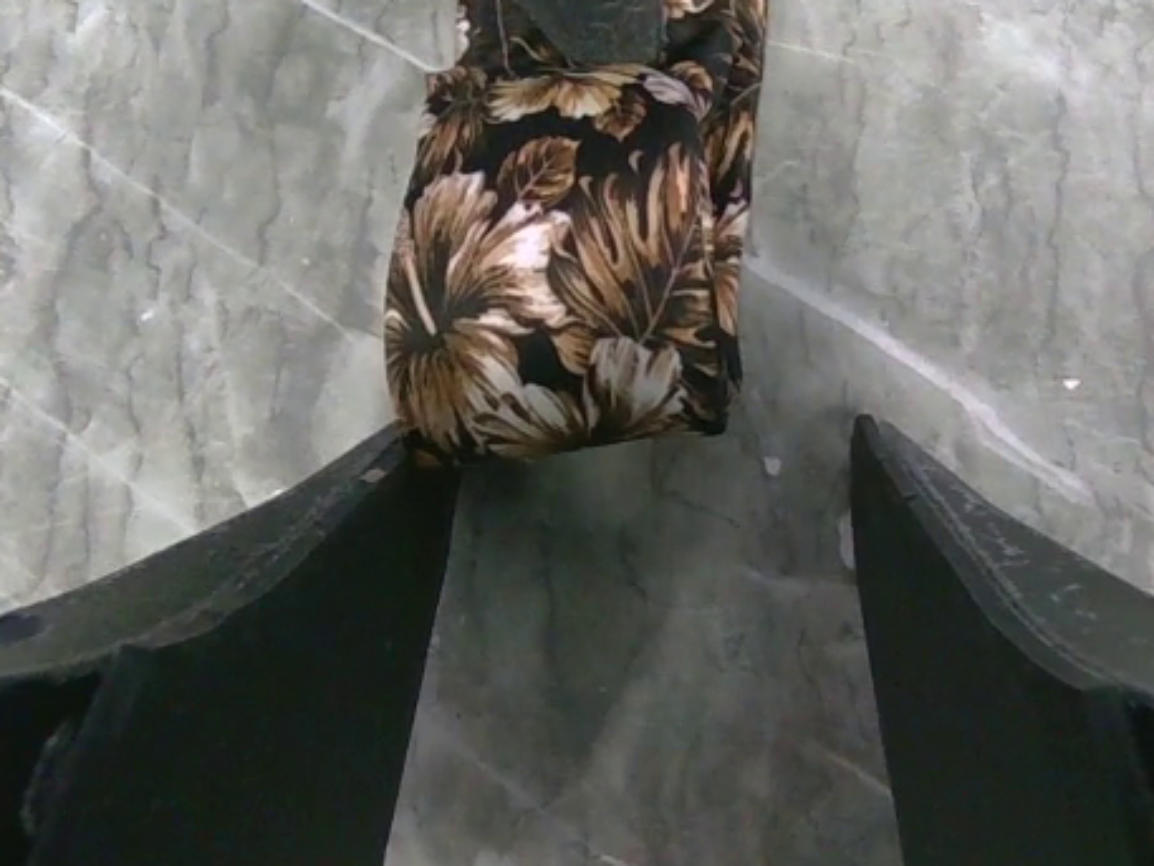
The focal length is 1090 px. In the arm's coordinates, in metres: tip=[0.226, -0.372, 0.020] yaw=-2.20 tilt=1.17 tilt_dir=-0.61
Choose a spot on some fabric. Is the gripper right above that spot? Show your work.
Fabric: pixel (577, 205)
Going straight down, the gripper lands at: (652, 440)
Error right in the picture ~ -0.007 m
Error up in the picture ~ 0.021 m
Picture right, in the arm's axes = (cos(yaw), sin(yaw)) = (cos(-2.20), sin(-2.20)) = (-0.589, -0.808)
Picture up, in the arm's axes = (-sin(yaw), cos(yaw)) = (0.808, -0.589)
Move = error right * picture right + error up * picture up = -0.007 * (-0.589, -0.808) + 0.021 * (0.808, -0.589) = (0.021, -0.007) m
New position = tip + move = (0.226, -0.372) + (0.021, -0.007) = (0.247, -0.379) m
Length of the move = sqrt(0.021**2 + (-0.007)**2) = 0.022 m
Lined up (within 0.02 m)? 0.022 >= 0.02, so no
